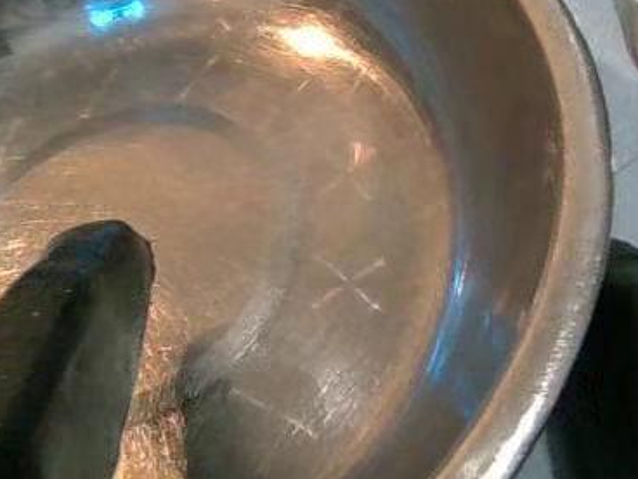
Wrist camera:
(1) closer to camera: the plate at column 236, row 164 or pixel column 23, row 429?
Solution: pixel column 23, row 429
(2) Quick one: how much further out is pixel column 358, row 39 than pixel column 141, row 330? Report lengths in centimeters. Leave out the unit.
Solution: 3.8
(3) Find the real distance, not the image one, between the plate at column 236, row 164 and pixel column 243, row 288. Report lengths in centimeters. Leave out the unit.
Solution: 3.0
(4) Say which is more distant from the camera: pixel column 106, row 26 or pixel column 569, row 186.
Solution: pixel column 106, row 26
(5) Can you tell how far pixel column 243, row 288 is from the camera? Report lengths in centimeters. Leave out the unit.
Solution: 12.2
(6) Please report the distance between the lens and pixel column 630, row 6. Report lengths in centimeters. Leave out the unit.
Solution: 14.1
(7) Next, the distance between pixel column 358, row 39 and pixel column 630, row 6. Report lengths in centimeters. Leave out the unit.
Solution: 5.3
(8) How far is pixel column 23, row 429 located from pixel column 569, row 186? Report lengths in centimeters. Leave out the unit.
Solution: 6.2
